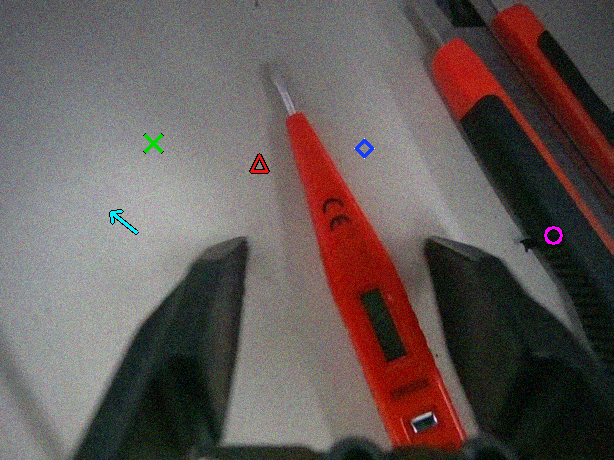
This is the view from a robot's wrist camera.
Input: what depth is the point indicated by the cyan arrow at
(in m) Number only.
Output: 0.099
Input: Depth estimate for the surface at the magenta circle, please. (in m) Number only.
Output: 0.095
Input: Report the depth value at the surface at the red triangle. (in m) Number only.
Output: 0.105
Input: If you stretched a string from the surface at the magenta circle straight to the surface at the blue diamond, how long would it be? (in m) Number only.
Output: 0.054
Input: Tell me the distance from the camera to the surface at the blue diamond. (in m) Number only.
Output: 0.109
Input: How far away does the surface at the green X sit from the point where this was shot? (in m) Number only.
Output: 0.104
